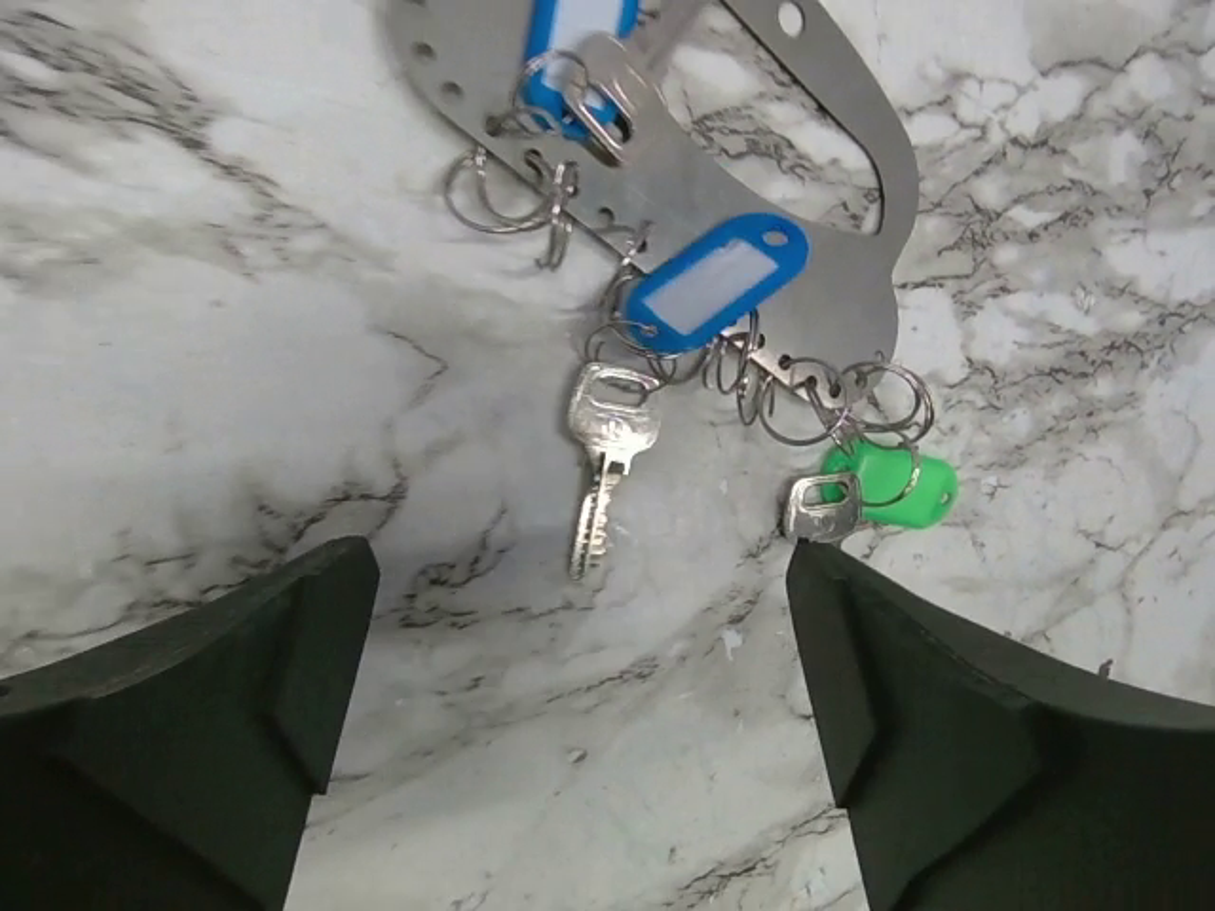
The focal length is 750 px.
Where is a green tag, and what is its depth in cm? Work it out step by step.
Pixel: (883, 473)
Opposite edges: (883, 523), (895, 448)
Size in pixels = sqrt((895 - 883)**2 + (523 - 448)**2) = 76 px
Real size ~ 2.2 cm
Distance from the camera = focal length * real size / size in pixels = 750 * 2.2 / 76 = 21.7 cm
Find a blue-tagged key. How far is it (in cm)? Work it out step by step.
Pixel: (718, 279)
Opposite edges: (635, 339), (797, 224)
Size in pixels = sqrt((797 - 635)**2 + (339 - 224)**2) = 199 px
Real size ~ 4.8 cm
Distance from the camera = focal length * real size / size in pixels = 750 * 4.8 / 199 = 18.1 cm
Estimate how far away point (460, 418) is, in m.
0.166
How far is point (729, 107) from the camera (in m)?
0.179
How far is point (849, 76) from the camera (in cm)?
19.0
